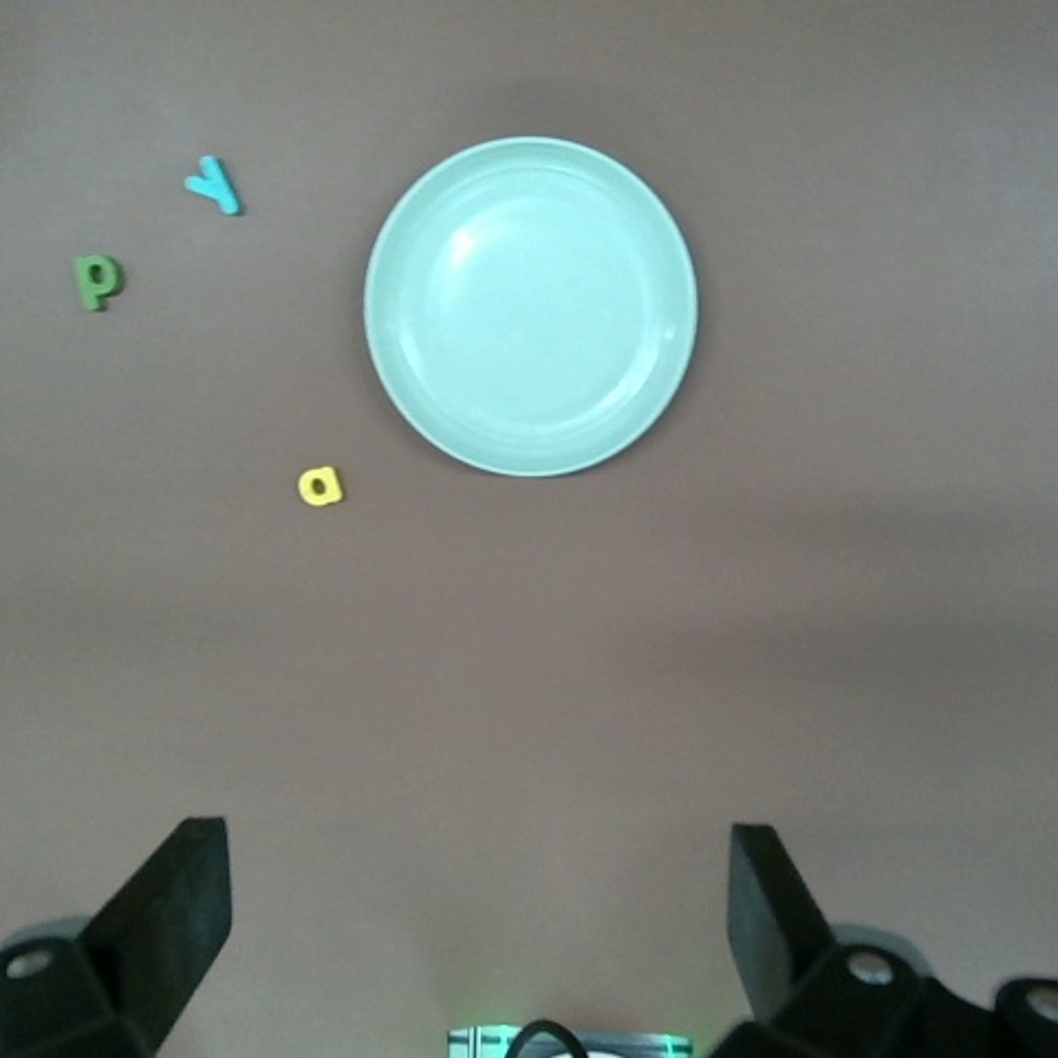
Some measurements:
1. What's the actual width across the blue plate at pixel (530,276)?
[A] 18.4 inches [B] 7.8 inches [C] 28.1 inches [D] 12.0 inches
B
